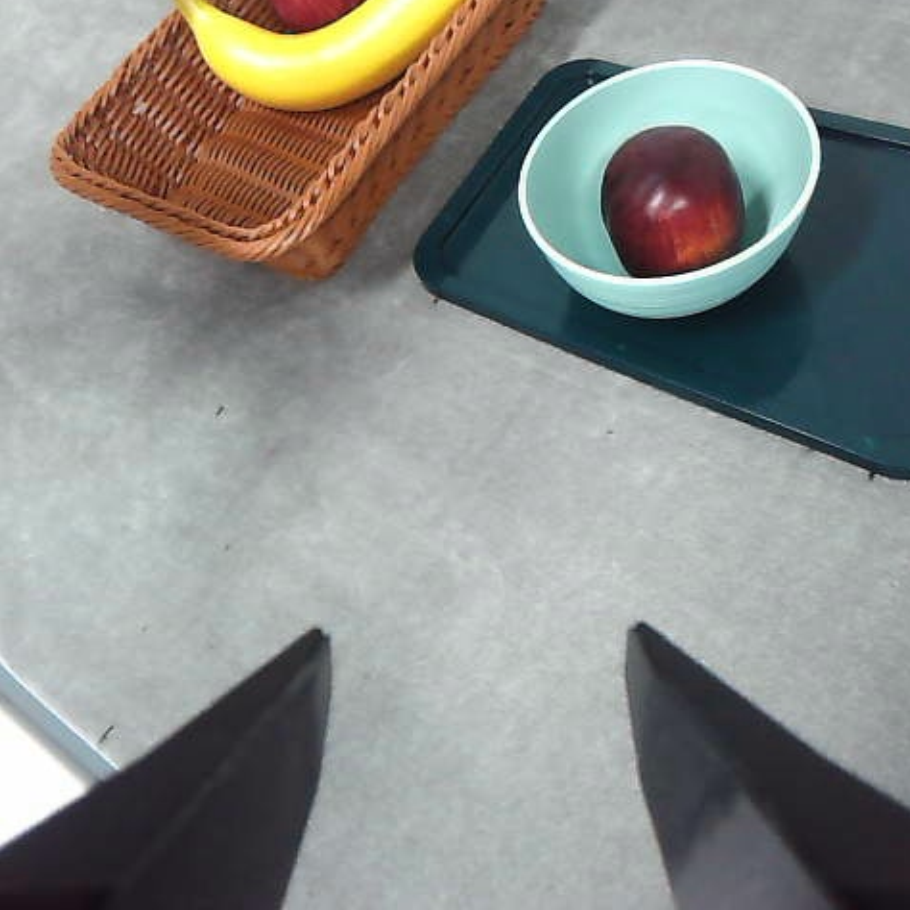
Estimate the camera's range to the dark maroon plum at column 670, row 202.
About 347 mm.
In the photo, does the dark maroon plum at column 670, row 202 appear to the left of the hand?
Nope.
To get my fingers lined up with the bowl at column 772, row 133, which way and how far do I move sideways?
Right 124 mm.
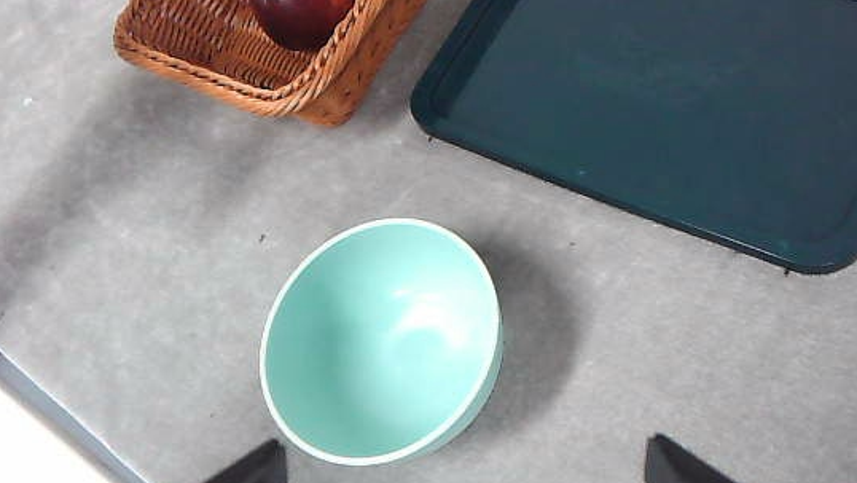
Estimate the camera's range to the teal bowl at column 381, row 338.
About 380 mm.
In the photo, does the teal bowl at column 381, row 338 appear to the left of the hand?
Yep.
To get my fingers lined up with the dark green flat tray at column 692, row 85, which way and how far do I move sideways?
Right 121 mm.
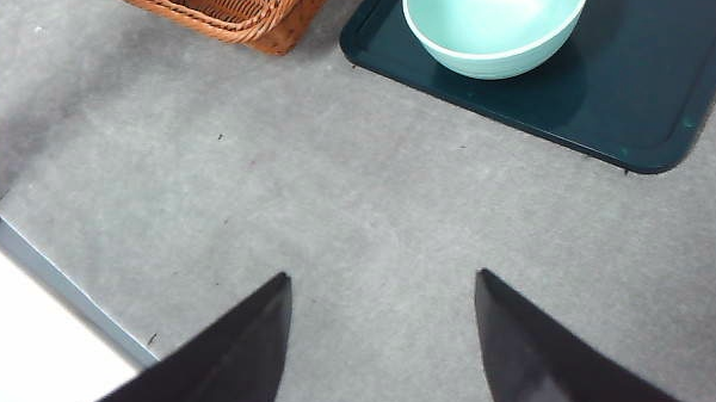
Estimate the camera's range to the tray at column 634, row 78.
About 355 mm.
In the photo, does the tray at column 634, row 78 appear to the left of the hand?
Nope.
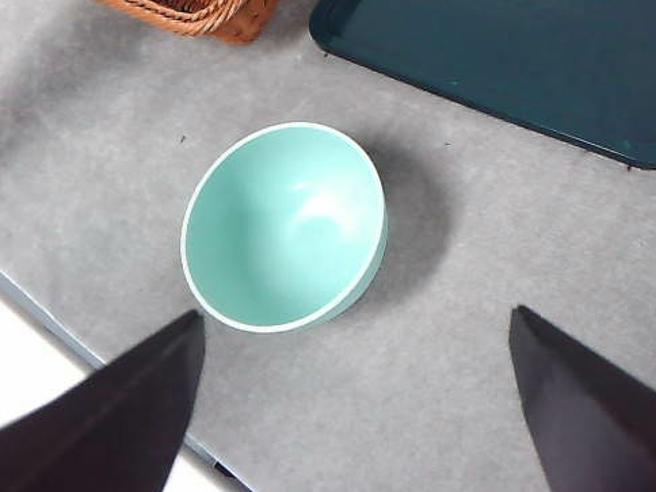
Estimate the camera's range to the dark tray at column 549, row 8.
About 385 mm.
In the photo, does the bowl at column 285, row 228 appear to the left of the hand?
Yep.
